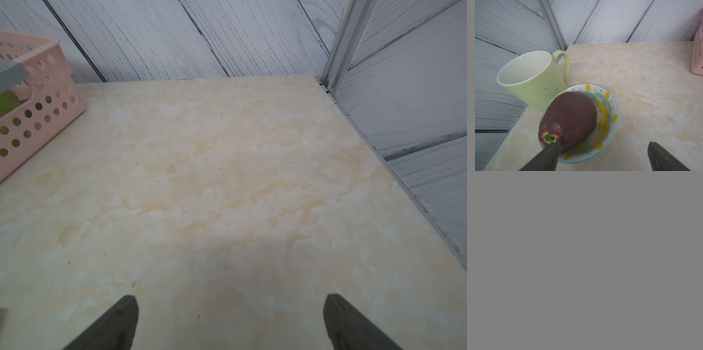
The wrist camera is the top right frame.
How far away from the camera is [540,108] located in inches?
7.03

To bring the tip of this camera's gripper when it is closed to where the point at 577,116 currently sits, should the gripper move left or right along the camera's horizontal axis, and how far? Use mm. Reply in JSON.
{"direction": "left", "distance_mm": 23}

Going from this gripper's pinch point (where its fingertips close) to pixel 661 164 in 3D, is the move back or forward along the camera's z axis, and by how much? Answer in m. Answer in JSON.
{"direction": "back", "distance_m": 0.030}

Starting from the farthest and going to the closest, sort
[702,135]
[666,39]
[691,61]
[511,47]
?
[666,39], [511,47], [691,61], [702,135]

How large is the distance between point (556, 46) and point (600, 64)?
24.2cm

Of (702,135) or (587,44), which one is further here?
(587,44)

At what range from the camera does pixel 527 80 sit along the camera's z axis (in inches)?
5.15

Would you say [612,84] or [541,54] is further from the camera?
[612,84]

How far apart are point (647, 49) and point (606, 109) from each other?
252mm

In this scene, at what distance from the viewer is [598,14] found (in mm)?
336

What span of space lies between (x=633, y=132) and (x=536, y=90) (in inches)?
6.48

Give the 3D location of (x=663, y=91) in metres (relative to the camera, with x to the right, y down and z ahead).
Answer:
(0.160, 0.012, 0.190)

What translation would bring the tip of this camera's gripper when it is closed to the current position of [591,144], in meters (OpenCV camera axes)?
(-0.006, 0.034, 0.054)

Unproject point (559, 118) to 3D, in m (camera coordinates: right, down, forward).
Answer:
(-0.032, 0.035, 0.110)

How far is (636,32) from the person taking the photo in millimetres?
338

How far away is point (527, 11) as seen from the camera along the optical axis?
318 mm

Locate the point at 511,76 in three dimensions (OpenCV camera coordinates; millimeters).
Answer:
(-121, -13, 166)

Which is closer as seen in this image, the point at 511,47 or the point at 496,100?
the point at 496,100

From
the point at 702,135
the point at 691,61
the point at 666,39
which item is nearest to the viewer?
the point at 702,135

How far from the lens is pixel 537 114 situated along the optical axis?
217 millimetres

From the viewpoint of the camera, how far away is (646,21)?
30.8 centimetres

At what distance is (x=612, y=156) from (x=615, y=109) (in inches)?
2.73

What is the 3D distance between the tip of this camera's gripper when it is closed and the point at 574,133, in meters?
0.030

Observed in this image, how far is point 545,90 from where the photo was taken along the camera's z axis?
15.2cm

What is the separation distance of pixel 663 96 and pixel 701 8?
11.81 inches

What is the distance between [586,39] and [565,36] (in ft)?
0.300

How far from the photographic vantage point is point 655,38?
0.329m
